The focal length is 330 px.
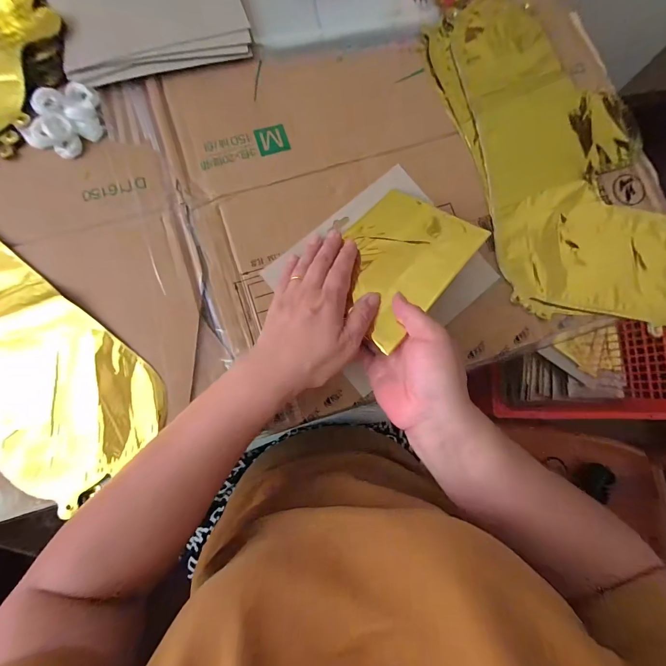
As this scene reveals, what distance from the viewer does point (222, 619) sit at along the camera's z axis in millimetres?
172

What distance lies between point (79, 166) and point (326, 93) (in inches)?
11.06

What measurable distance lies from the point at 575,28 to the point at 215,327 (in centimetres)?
57.3

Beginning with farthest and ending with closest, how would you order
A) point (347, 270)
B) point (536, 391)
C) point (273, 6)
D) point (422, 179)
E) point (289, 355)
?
point (536, 391) → point (273, 6) → point (422, 179) → point (347, 270) → point (289, 355)

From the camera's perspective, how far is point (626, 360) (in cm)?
69.9

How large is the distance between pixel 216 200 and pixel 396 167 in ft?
0.647

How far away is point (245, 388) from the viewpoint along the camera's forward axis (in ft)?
0.847

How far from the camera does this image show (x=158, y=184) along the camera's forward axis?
13.71 inches

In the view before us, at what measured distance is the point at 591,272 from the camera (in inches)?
13.93

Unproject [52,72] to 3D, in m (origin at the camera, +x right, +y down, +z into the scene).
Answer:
(-0.312, -0.289, 0.366)

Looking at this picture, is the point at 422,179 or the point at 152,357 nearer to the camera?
the point at 152,357

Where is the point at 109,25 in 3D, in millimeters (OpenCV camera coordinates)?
(-293, -403, 432)

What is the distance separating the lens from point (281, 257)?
0.339 meters

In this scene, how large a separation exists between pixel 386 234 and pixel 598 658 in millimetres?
301

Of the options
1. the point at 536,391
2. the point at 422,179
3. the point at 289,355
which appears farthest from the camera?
the point at 536,391

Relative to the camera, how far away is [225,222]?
13.51 inches

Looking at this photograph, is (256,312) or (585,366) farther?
(585,366)

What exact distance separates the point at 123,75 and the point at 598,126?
53.8 centimetres

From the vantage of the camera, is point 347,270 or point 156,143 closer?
point 347,270

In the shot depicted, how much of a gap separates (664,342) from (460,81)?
62.1cm

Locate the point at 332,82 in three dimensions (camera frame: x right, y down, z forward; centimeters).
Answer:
(-0.1, -28.8, 37.9)

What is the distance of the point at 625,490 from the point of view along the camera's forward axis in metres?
0.707

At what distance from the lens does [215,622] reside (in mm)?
171
